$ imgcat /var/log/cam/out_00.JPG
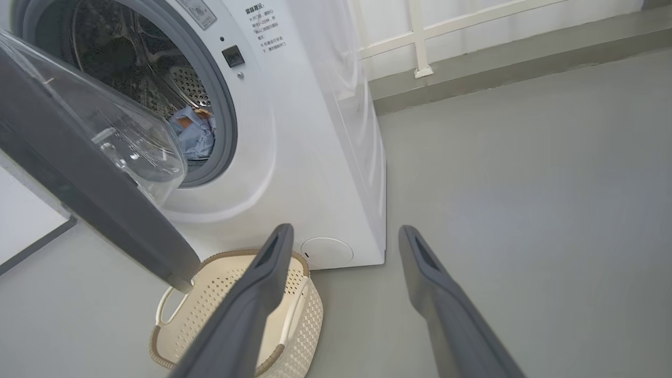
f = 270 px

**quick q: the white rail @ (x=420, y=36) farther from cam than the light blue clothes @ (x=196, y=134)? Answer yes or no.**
yes

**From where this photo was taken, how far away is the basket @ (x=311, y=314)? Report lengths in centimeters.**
In this image, the depth of the basket @ (x=311, y=314) is roughly 41.5 cm.

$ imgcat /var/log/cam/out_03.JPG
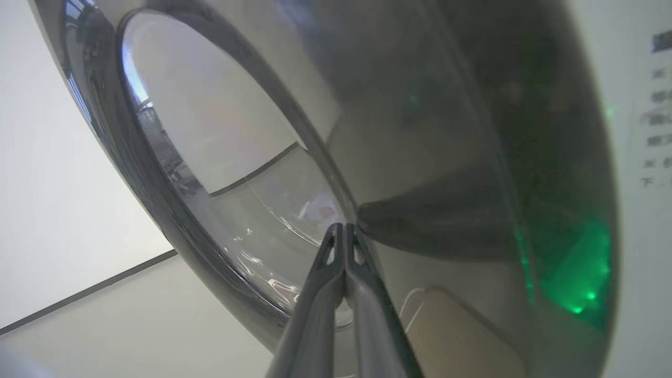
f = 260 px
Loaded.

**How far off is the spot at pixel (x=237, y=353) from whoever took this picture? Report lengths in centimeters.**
The spot at pixel (x=237, y=353) sits 61.9 cm from the camera.

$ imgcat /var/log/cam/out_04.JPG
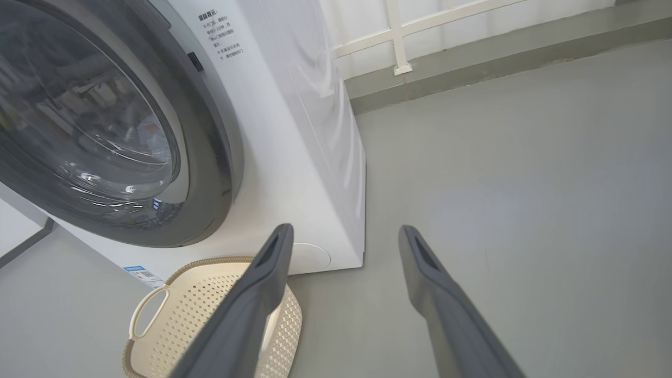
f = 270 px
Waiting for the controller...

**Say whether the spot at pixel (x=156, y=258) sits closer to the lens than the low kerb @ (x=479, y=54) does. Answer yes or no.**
yes

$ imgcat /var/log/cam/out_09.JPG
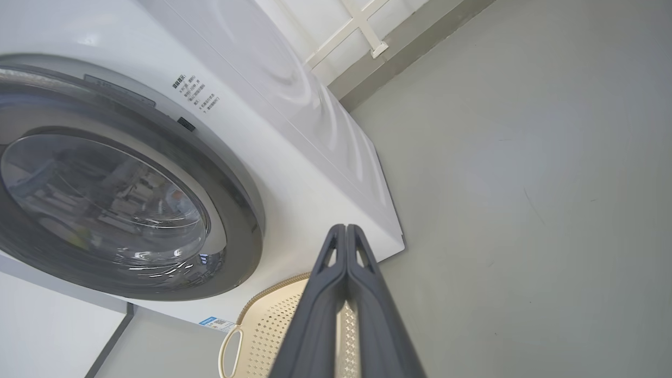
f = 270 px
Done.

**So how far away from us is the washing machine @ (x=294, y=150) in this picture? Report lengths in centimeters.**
The washing machine @ (x=294, y=150) lies at roughly 34.8 cm from the camera.

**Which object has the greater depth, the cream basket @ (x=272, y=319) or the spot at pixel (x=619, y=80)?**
Checking the cream basket @ (x=272, y=319) against the spot at pixel (x=619, y=80), the farther from the camera turns out to be the cream basket @ (x=272, y=319).

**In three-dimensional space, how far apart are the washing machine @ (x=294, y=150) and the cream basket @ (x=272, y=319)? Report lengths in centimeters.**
The distance from the washing machine @ (x=294, y=150) to the cream basket @ (x=272, y=319) is 42.5 cm.

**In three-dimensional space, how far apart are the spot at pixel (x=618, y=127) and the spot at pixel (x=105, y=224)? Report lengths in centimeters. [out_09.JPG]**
The vector from the spot at pixel (x=618, y=127) to the spot at pixel (x=105, y=224) has a length of 82.1 cm.

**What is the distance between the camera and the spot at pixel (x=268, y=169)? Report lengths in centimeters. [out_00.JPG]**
The camera is separated from the spot at pixel (x=268, y=169) by 40.3 cm.

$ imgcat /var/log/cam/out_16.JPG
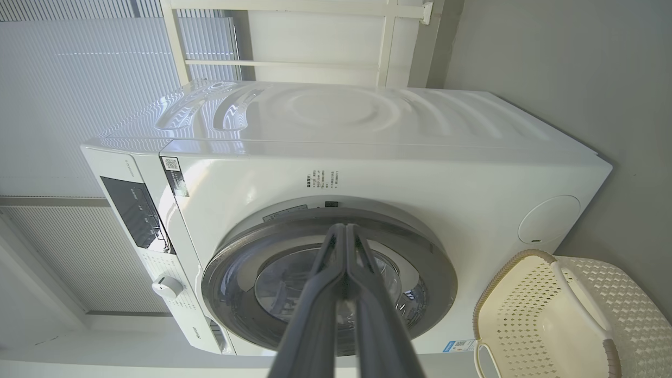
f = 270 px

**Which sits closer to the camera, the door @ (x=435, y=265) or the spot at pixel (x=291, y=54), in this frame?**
Measured from the camera, the closer of the door @ (x=435, y=265) and the spot at pixel (x=291, y=54) is the door @ (x=435, y=265).

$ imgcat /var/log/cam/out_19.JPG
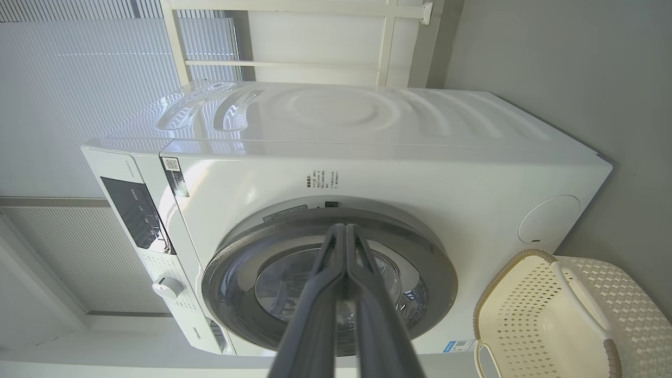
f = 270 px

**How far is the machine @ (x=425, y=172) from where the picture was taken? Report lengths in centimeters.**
The machine @ (x=425, y=172) lies at roughly 36.1 cm from the camera.

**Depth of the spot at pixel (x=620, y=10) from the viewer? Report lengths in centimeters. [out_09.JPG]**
The camera sees the spot at pixel (x=620, y=10) at a depth of 47.8 cm.

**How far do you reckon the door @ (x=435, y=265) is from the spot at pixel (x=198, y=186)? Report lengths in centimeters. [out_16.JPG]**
Measured point to point, the door @ (x=435, y=265) and the spot at pixel (x=198, y=186) are 36.4 cm apart.

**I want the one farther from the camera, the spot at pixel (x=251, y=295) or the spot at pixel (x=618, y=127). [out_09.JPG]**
Of the spot at pixel (x=251, y=295) and the spot at pixel (x=618, y=127), the camera is farther from the spot at pixel (x=251, y=295).

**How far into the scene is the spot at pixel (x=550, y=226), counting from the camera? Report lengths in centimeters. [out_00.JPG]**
The estimated depth of the spot at pixel (x=550, y=226) from the camera is 45.5 cm.

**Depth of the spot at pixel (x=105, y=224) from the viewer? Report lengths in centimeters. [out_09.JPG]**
The camera's distance to the spot at pixel (x=105, y=224) comes out to 42.7 cm.

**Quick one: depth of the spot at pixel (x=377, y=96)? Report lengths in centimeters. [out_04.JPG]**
From the lens, the spot at pixel (x=377, y=96) is about 92.4 cm away.

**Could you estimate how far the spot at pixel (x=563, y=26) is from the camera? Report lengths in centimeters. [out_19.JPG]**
The spot at pixel (x=563, y=26) appears at a camera distance of 45.7 cm.

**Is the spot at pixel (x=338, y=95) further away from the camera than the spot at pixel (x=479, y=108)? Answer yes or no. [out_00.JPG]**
no

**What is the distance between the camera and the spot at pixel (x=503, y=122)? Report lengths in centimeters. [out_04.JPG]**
The spot at pixel (x=503, y=122) sits 68.8 cm from the camera.

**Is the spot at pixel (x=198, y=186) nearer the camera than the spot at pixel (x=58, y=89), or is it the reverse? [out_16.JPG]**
From the camera's viewpoint, the closer of the spot at pixel (x=198, y=186) and the spot at pixel (x=58, y=89) is the spot at pixel (x=198, y=186).

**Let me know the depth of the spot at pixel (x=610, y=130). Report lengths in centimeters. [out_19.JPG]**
The spot at pixel (x=610, y=130) appears at a camera distance of 38.2 cm.

